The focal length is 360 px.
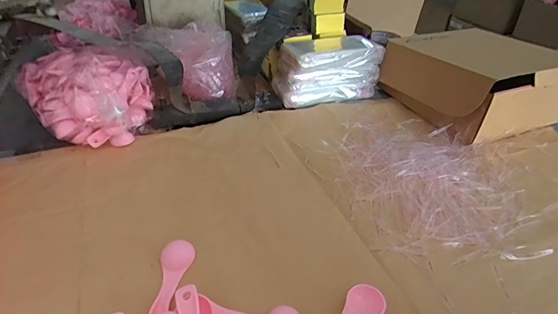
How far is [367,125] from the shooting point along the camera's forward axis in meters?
0.647

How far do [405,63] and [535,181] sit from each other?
0.953 feet

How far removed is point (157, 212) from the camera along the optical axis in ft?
1.486

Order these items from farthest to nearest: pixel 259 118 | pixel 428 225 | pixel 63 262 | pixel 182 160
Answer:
pixel 259 118
pixel 182 160
pixel 428 225
pixel 63 262

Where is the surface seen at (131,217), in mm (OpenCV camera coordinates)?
(-182, 75, 444)

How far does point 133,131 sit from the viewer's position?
597mm

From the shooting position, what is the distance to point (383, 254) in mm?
407

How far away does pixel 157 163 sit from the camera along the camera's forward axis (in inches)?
21.11

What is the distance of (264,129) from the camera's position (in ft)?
2.031

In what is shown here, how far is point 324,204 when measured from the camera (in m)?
0.478

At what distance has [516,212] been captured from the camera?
475mm

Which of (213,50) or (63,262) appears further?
(213,50)

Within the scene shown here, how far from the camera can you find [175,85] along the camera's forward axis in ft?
2.069

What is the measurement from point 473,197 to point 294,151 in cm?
26.1

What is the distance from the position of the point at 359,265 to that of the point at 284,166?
19.6 cm

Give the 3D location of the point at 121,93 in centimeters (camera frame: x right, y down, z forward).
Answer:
(-24.4, -9.8, 55.6)

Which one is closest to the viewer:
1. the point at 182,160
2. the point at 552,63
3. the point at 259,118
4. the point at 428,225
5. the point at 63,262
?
the point at 63,262

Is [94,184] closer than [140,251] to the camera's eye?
No

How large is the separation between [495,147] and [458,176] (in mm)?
139

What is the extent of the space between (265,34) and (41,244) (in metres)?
0.522

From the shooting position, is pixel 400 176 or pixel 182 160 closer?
pixel 400 176

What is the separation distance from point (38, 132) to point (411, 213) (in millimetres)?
596

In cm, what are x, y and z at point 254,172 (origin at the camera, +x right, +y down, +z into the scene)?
(-3.7, 2.3, 53.8)
